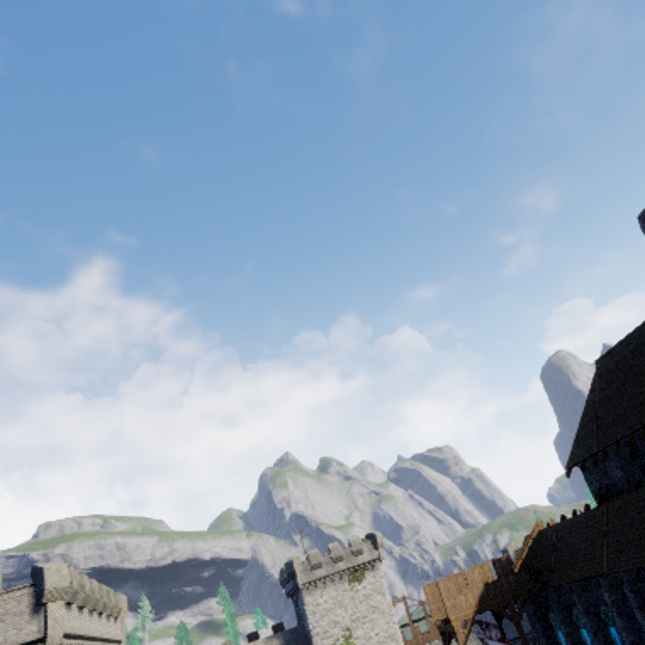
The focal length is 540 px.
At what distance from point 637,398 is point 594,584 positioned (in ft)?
35.6

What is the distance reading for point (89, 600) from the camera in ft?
127

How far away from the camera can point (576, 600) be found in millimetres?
30442

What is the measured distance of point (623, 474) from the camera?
2937 centimetres

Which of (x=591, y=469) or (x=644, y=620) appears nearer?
(x=644, y=620)

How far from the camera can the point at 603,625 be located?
95.5 feet

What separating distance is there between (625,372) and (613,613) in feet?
42.9

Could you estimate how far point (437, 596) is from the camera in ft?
116

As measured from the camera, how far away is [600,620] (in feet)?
96.1

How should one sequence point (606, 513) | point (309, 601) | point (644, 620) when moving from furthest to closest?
point (309, 601) > point (606, 513) > point (644, 620)

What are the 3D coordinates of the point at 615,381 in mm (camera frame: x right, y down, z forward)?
(17988, 3611, 31218)

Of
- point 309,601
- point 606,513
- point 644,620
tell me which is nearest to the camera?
point 644,620

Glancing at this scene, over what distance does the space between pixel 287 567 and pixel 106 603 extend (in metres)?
25.7

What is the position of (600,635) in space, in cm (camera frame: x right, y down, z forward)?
(1587, 1780, 2938)

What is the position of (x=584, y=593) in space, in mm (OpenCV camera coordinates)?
(15414, 15801, 30238)

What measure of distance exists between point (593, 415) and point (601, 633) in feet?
40.3

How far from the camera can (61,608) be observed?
32.1m

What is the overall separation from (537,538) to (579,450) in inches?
309

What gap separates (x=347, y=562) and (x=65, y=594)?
3864 cm

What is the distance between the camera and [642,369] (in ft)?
94.1

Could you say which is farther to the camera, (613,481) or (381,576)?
(381,576)

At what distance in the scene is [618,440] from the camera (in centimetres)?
2887

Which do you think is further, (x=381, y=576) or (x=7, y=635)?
(x=381, y=576)
